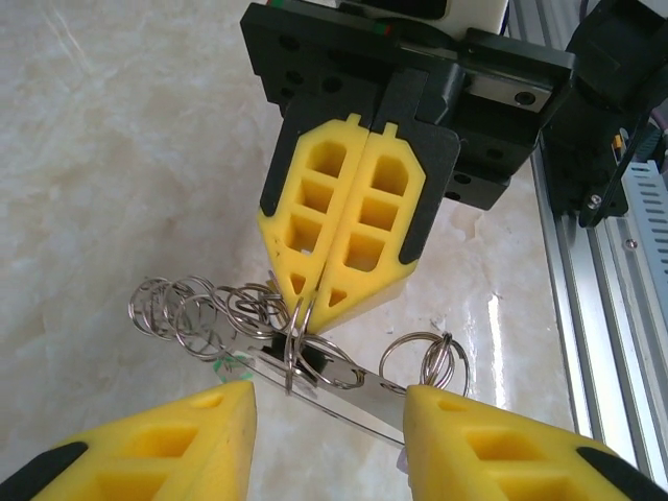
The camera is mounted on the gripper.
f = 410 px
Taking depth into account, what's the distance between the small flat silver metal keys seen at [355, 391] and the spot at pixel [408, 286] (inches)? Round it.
approx. 10 in
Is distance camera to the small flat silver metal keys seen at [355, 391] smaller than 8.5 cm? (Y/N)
N
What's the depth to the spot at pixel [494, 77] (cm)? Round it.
approx. 12 cm
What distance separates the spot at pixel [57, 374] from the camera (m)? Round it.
approx. 0.33 m
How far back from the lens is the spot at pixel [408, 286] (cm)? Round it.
approx. 37 cm
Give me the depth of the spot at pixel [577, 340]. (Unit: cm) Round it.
approx. 34 cm
